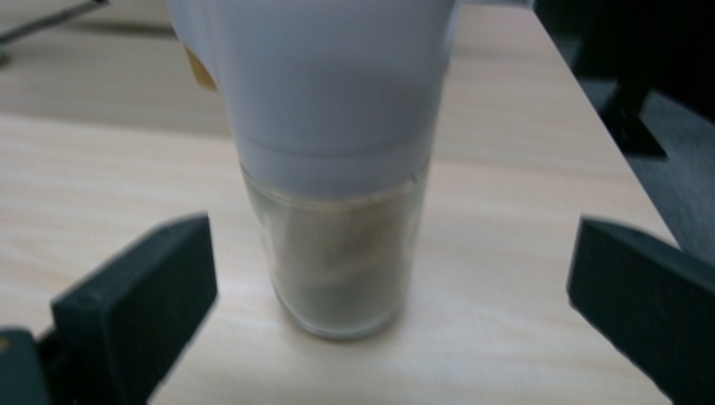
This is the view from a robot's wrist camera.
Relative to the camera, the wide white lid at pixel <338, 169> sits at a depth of 8.9 centimetres.
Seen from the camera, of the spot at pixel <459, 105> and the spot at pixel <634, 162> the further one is the spot at pixel <634, 162>.
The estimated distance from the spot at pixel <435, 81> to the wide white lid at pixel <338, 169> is 3.1 centimetres.
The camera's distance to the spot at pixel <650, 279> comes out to 6.7 centimetres.
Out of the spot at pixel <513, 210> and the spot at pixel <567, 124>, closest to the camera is the spot at pixel <513, 210>.
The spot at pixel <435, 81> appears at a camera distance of 8.6 centimetres.
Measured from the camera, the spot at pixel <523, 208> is 21.3 centimetres away.
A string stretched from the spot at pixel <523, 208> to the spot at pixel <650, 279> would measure 15.3 centimetres.
